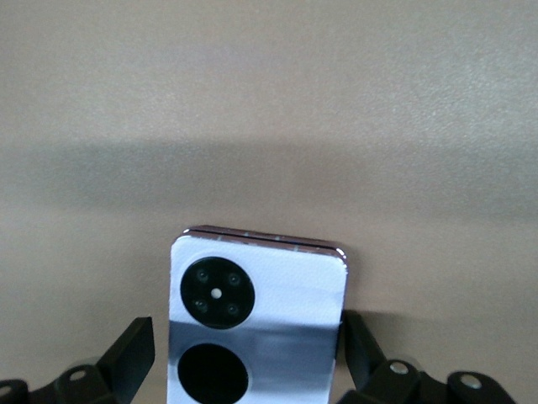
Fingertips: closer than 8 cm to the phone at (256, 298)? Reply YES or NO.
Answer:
YES
